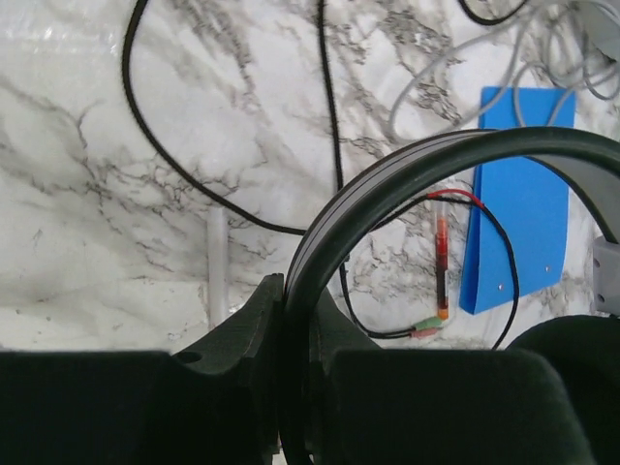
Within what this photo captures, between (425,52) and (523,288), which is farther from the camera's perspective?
(523,288)

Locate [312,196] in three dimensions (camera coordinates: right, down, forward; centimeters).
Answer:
(-0.1, -3.1, 28.6)

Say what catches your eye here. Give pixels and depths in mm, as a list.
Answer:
- headband (436, 160): 98 mm

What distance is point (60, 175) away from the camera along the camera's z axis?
0.668 ft

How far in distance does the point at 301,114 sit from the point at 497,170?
8.75 inches

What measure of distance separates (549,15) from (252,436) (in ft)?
1.521

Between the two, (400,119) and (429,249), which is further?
(429,249)

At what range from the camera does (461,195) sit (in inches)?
14.59

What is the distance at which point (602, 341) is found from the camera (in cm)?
13.5

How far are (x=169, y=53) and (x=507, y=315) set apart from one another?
1.517 feet

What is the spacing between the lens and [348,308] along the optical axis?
33.3 cm

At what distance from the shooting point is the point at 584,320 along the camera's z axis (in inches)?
5.67

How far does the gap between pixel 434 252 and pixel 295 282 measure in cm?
29.5

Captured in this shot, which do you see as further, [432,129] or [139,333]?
[432,129]

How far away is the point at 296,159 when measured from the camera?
0.272m

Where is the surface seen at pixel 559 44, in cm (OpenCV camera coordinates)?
(25.4, -19.9, 38.8)

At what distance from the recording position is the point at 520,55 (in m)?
0.362

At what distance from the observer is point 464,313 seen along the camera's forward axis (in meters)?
0.426
